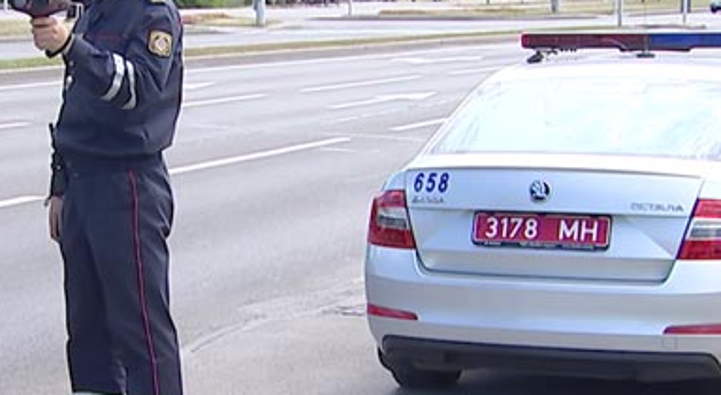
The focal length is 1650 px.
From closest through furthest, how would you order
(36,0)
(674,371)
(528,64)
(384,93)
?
(36,0) → (674,371) → (528,64) → (384,93)

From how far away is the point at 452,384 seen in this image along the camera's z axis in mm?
7500

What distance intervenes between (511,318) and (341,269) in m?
4.10

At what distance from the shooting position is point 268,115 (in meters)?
21.5

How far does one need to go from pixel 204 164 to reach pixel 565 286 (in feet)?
32.0

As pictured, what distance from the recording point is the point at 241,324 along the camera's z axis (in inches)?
348

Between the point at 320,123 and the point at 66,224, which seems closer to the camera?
the point at 66,224

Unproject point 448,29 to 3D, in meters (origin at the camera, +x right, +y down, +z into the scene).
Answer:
(2.94, -5.60, 54.88)

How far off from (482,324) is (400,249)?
1.60 feet

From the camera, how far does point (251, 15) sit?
220 ft

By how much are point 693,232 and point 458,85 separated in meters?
21.7

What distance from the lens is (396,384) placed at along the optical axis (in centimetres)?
753

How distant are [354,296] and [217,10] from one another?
205 ft

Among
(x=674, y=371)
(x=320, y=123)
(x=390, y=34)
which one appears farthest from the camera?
(x=390, y=34)

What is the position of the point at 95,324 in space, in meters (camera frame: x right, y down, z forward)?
(-0.89, 0.43, 5.51)

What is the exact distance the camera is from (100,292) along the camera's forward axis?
5429 mm

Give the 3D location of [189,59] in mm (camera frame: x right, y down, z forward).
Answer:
(-3428, -2768, 32864)

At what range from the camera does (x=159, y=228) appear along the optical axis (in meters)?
5.34

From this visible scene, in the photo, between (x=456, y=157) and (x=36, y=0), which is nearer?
(x=36, y=0)

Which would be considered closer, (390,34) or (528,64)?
(528,64)

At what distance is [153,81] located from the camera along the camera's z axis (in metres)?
5.18

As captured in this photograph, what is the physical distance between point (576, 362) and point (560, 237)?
488mm

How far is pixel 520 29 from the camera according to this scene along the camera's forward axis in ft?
183
